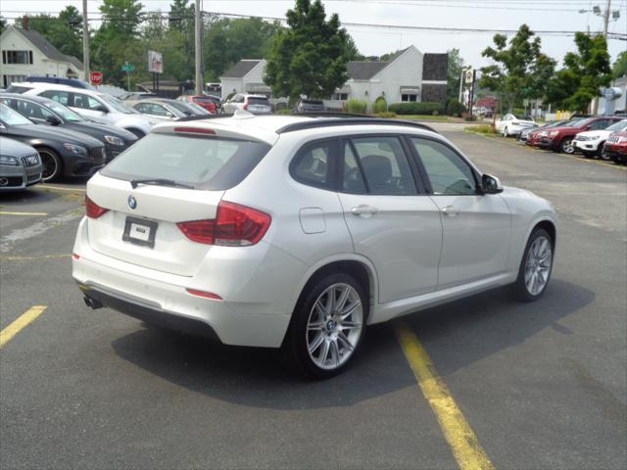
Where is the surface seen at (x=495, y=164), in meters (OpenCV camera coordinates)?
(6.40, -2.50, 24.88)

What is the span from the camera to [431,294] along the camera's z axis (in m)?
5.39

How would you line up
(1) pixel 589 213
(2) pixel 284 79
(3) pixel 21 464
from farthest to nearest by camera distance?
(2) pixel 284 79
(1) pixel 589 213
(3) pixel 21 464

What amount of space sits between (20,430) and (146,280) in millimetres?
1094

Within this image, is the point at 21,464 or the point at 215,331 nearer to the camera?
the point at 21,464

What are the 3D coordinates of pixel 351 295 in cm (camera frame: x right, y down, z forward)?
(25, 40, 472)

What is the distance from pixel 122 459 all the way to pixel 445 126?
183 ft

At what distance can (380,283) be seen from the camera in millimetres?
4891

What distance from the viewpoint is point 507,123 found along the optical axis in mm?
43562

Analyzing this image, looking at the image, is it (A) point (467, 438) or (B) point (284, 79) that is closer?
(A) point (467, 438)

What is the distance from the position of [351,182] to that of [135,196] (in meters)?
1.42

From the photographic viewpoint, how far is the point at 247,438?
3.84m

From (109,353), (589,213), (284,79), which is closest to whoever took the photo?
(109,353)

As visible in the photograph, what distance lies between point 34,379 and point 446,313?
3553 mm

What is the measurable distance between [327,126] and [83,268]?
1929mm

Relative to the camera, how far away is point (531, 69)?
46000mm

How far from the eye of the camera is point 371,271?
4793mm

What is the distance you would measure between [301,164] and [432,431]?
1809 millimetres

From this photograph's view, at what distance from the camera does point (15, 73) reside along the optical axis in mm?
78875

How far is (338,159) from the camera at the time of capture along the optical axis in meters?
4.78

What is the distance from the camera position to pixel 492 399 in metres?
4.52

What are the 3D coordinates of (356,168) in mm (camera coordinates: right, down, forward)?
(295, -457, 4887)
